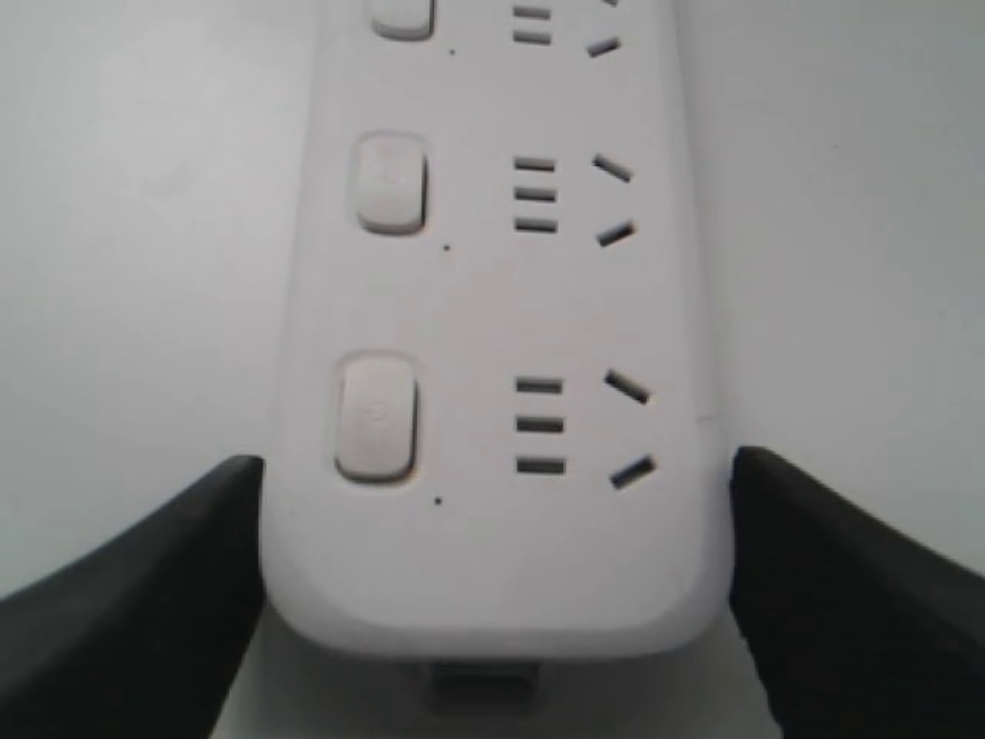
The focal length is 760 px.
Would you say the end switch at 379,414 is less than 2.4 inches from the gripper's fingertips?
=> yes
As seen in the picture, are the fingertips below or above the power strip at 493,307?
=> below
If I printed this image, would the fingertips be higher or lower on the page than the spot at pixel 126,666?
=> higher
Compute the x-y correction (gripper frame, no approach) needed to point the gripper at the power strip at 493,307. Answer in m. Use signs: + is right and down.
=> -0.001, -0.034
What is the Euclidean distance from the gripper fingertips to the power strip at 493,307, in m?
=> 0.036
